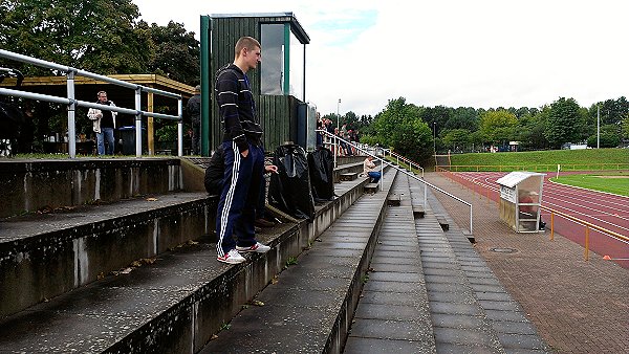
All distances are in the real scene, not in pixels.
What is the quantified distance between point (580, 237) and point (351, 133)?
1207 cm

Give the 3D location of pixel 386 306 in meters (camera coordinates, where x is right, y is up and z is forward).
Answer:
(0.64, -1.15, 4.45)

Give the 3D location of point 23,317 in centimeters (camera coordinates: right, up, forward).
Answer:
(-128, -62, 220)

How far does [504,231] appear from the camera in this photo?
1705 cm

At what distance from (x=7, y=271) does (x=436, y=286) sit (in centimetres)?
510

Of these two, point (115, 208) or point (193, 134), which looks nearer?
point (115, 208)

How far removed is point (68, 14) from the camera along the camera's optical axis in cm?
2342

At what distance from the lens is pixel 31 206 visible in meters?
3.25

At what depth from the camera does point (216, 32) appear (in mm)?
8047

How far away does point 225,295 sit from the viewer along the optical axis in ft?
9.83

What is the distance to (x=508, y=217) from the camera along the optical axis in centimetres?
1831

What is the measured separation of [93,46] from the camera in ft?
76.9

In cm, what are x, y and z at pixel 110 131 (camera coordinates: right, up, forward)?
(-379, 85, 932)

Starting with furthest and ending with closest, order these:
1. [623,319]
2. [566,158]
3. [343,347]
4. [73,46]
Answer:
1. [566,158]
2. [73,46]
3. [623,319]
4. [343,347]

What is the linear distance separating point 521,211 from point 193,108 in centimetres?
1265

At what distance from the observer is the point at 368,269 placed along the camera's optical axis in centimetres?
582

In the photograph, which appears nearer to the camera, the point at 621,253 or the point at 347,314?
the point at 347,314

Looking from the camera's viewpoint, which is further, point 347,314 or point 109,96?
point 109,96

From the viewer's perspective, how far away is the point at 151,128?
29.5 ft

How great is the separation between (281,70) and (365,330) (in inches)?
203

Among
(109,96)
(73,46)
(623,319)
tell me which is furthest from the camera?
(73,46)

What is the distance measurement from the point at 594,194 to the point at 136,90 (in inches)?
1246

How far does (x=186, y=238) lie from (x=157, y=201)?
42 cm
